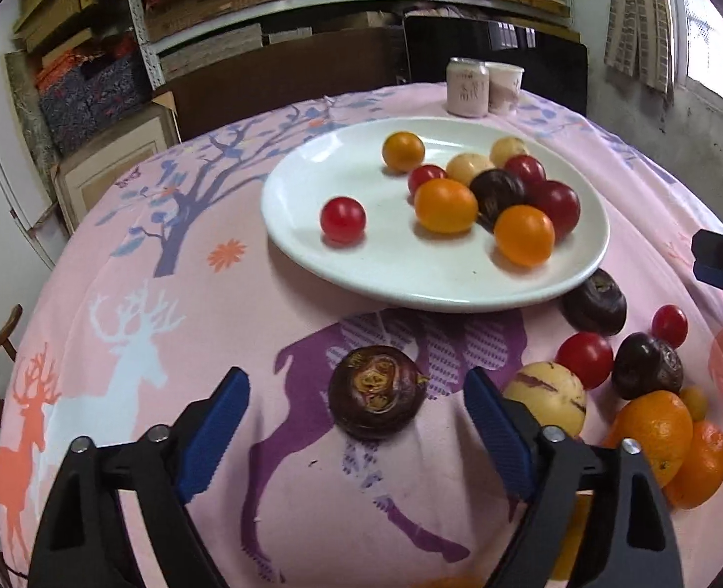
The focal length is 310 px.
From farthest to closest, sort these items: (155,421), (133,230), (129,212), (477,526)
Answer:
(129,212), (133,230), (155,421), (477,526)

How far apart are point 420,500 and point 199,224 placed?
0.904 feet

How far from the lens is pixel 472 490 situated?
10.3 centimetres

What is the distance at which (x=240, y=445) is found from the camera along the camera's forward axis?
125mm

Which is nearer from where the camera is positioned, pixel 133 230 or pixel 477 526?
pixel 477 526

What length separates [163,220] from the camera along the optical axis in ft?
0.897

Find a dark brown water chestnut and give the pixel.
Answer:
[377,393]

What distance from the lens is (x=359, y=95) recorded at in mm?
481

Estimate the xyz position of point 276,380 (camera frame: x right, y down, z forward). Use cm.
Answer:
(-4.4, 4.4, 14.8)

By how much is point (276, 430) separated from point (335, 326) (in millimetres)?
64

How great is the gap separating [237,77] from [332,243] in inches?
40.81

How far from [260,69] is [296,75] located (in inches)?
5.37

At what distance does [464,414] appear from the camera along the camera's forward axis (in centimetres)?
12.7

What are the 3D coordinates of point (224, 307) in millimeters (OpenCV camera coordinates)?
(-88, 9, 184)

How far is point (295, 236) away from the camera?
18.1 cm

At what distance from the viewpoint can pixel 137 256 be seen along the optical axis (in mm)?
237

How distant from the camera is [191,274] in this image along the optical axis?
0.209 metres

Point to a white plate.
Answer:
[305,241]

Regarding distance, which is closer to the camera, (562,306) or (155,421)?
(155,421)
